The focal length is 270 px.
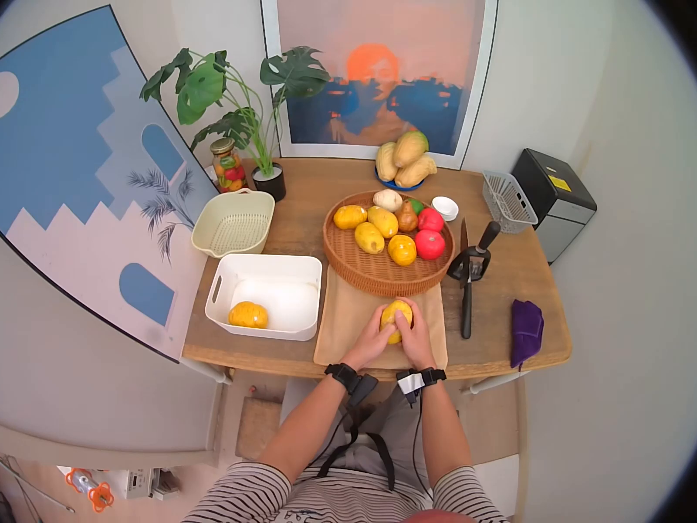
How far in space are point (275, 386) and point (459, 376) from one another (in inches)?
37.99

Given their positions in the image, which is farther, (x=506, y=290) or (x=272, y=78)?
(x=506, y=290)

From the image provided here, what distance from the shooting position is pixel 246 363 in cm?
52.4

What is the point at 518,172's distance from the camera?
0.97 metres

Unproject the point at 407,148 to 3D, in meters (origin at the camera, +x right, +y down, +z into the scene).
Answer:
(0.192, -0.359, 0.789)

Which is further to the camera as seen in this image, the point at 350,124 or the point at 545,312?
the point at 350,124

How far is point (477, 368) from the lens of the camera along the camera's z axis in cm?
55.3

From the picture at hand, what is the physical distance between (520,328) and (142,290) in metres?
0.90

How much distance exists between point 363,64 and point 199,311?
33.53 inches

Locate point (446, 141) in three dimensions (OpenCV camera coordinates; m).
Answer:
(0.374, -0.448, 0.886)

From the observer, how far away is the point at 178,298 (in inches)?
21.67

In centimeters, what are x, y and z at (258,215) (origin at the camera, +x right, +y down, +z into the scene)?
(-24.0, -12.4, 68.6)

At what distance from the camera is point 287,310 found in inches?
22.89

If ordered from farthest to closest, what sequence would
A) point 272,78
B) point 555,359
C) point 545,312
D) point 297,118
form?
point 297,118, point 545,312, point 555,359, point 272,78

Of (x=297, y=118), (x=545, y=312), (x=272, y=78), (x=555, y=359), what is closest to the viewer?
(x=272, y=78)

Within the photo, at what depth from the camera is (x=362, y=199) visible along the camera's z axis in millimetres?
791

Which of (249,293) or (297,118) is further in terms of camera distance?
(297,118)

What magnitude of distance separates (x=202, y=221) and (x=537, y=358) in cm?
100.1

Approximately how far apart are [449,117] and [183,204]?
0.90m

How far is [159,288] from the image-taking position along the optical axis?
1.592ft

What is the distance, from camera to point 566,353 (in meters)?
0.55

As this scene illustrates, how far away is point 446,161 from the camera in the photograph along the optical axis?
958mm

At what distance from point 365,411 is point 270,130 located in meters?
1.23
